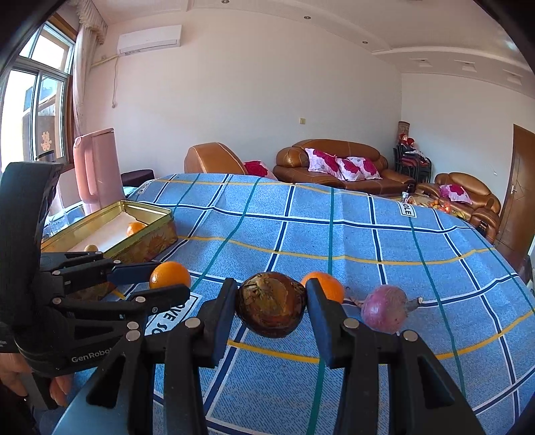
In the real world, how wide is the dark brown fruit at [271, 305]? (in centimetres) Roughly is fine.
That'd be about 4 cm.
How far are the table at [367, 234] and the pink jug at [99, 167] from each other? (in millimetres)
The distance is about 602 mm.
